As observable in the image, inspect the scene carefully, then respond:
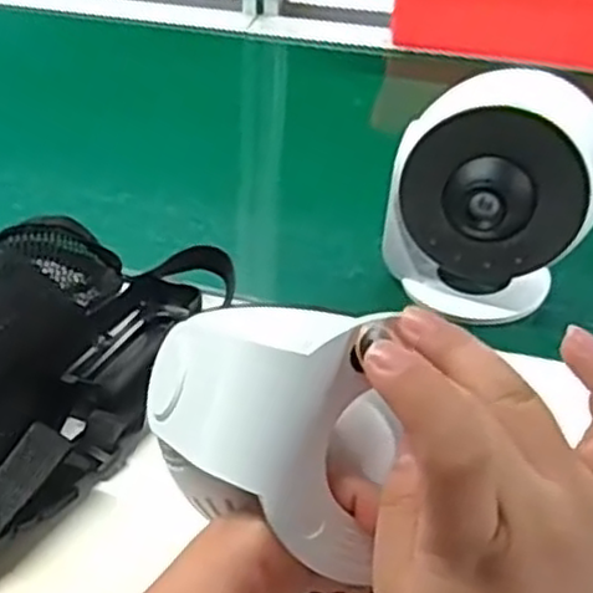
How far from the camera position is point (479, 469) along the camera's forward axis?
0.708 ft

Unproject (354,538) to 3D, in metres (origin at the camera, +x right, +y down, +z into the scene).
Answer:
(0.020, 0.082, 0.276)

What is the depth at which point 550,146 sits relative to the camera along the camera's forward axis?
0.51 m

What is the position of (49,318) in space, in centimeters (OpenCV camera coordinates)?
(-14.7, 1.3, 48.6)

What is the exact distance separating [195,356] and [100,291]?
22.1 centimetres

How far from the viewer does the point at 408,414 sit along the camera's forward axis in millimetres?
222

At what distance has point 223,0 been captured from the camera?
951 mm

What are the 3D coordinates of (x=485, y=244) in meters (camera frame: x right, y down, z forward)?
(0.110, -0.027, 0.537)

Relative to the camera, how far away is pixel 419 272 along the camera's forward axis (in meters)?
0.58

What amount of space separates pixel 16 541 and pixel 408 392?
25.5cm

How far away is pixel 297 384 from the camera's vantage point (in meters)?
0.28

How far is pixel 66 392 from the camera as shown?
0.48 meters

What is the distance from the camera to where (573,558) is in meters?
0.24

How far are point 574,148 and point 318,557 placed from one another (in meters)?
0.31

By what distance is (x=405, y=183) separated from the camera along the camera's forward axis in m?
0.54
